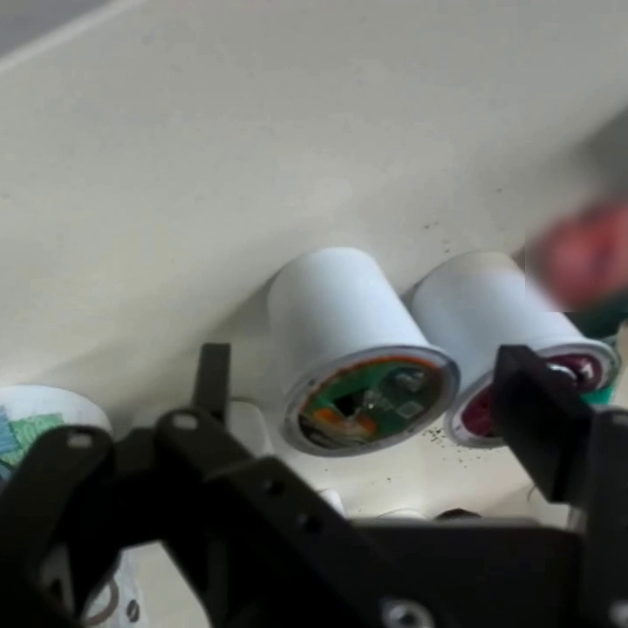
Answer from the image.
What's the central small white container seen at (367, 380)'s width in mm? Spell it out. Thirty-nine millimetres
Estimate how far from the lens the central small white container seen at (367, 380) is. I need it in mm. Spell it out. One hundred fifty-eight millimetres
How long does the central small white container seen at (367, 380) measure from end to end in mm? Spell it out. Fifty-eight millimetres
